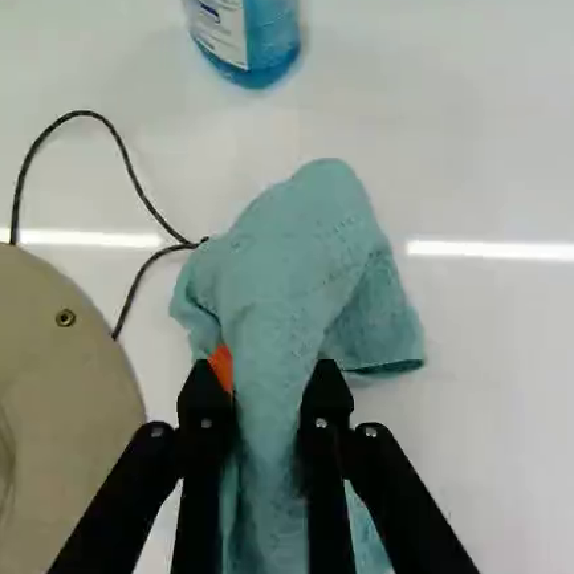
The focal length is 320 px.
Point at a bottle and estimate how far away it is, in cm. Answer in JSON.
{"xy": [247, 12], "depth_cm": 20.3}
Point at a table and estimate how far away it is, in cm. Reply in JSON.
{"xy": [548, 406], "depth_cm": 18.6}
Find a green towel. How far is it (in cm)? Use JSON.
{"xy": [292, 265], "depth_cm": 11.9}
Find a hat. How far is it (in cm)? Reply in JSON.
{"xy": [44, 366], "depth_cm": 21.2}
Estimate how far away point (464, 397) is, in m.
0.191
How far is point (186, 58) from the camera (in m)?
0.272
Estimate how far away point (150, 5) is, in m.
0.290
